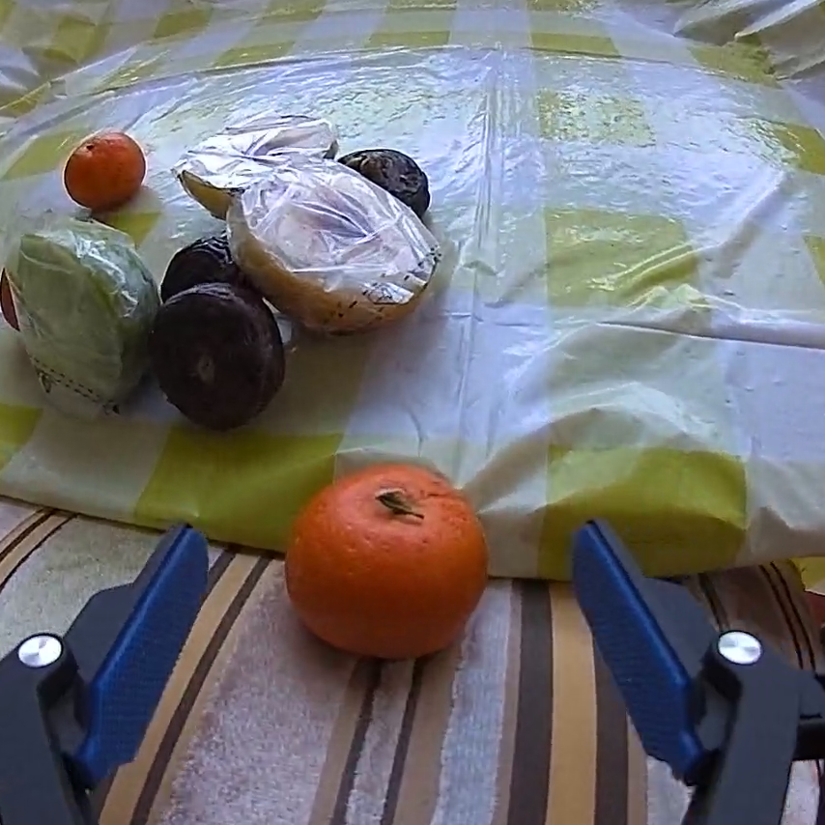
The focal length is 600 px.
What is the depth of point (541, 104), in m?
0.28
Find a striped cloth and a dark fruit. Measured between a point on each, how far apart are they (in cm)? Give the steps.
Striped cloth: pixel (461, 822), depth: about 9.2 cm
Dark fruit: pixel (219, 359), depth: about 15.9 cm
Offset across the image: about 11.0 cm
Depth offset = 15.9 - 9.2 = 6.7 cm
Distance = sqrt(offset across the image^2 + depth offset^2) = sqrt(11.0^2 + 6.7^2) = 12.9 cm
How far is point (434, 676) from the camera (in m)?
0.12
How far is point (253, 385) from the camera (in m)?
0.16
